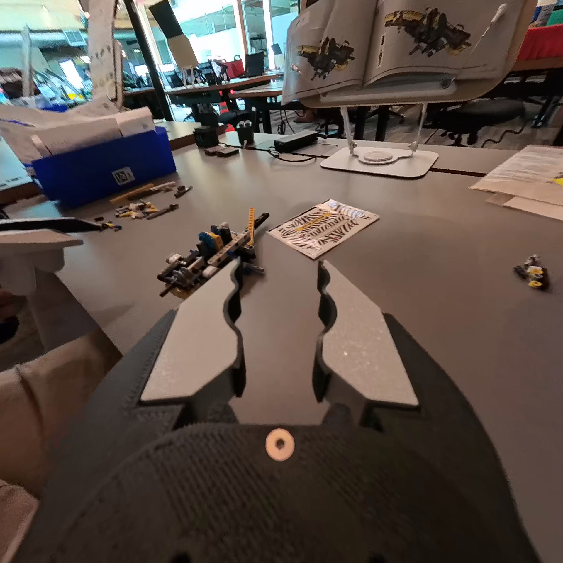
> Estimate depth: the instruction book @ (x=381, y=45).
35.7cm
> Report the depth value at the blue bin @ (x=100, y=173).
52.7cm
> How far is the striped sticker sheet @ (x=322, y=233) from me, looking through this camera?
34.9cm
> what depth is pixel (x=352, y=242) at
32.5cm
